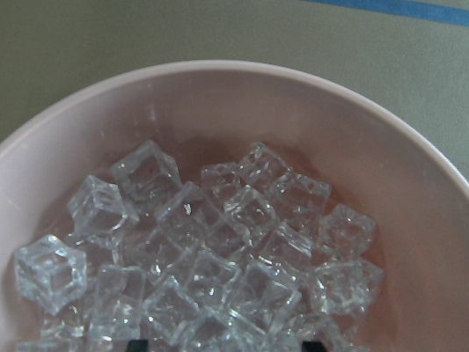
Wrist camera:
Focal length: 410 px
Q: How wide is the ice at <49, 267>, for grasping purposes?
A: 33mm
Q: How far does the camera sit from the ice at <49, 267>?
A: 177mm
